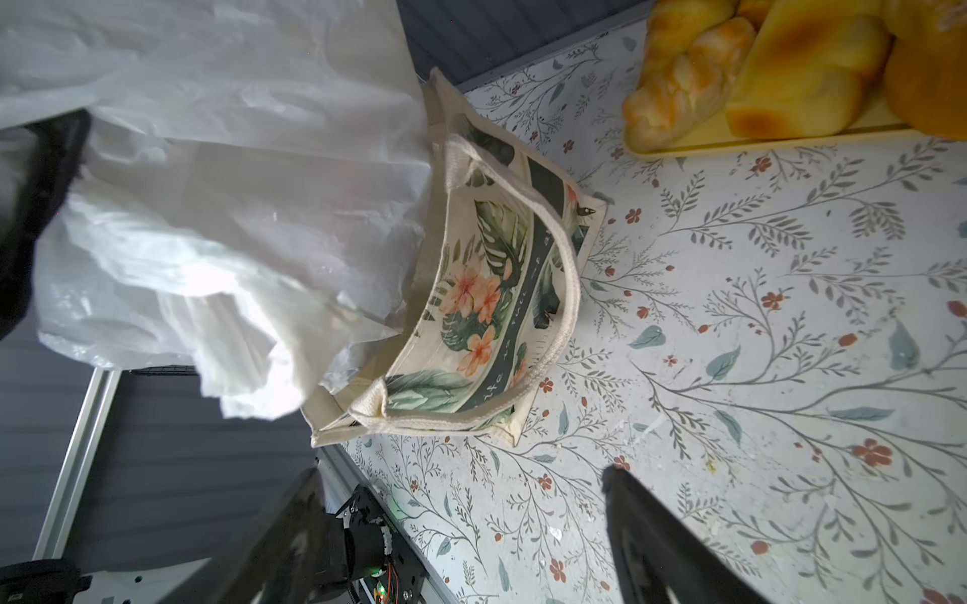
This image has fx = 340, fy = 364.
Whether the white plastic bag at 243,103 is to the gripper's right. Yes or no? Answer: No.
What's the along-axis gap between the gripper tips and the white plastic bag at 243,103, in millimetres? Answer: Around 95 millimetres.
